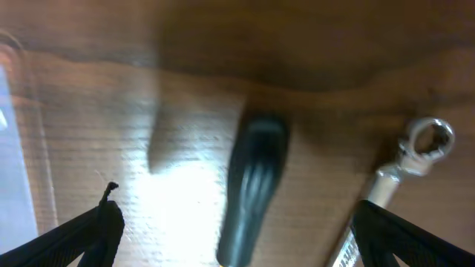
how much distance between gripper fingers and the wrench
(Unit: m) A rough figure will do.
About 0.08 m.

